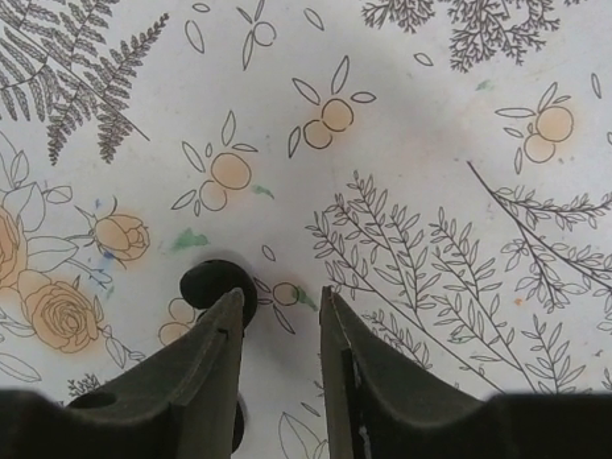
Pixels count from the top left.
Query: the depth at point [458, 102]? No need to be exact.
Result: 15 cm, roughly.
Query: Give the depth of point [220, 282] relative to the camera. No need to be exact.
Result: Close to 17 cm.
Query: distance from point [220, 282] to point [426, 99]? No need to be exact.
Result: Just about 8 cm.
Query: Depth estimate for point [77, 174], please. No need to be exact.
Result: I'd say 17 cm.
Query: Guess how far point [426, 99] is from the lens. No need to be exact.
Result: Roughly 15 cm.
